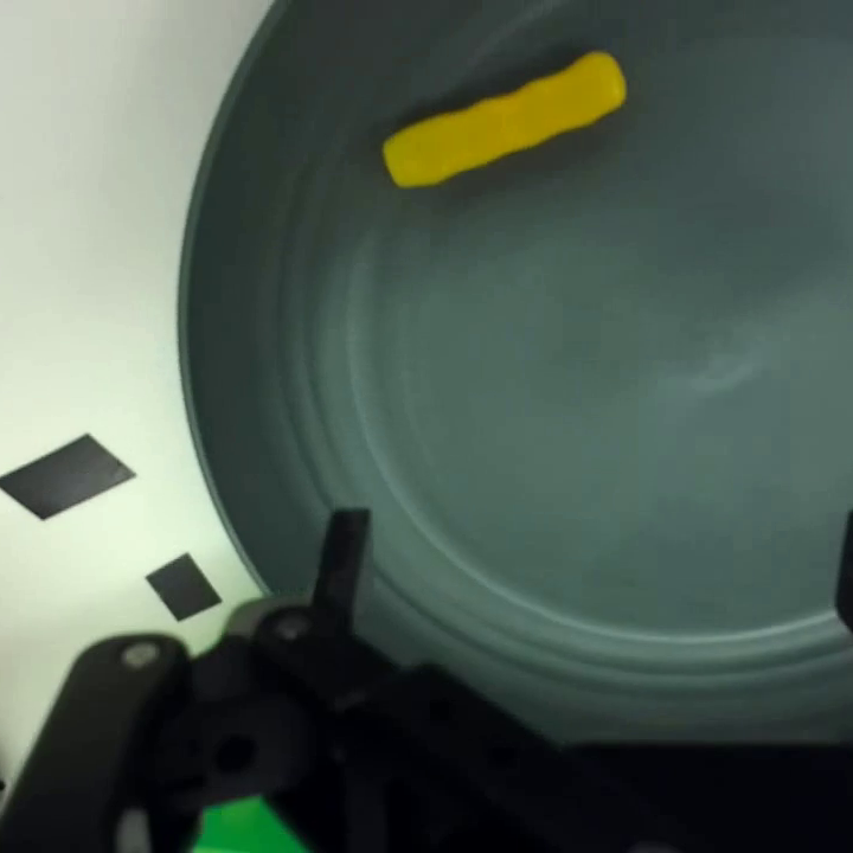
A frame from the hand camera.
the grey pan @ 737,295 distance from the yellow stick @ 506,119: 7.3 cm
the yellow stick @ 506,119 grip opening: 1.2 cm
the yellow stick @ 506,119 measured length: 5.4 cm
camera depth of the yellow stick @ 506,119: 18.9 cm
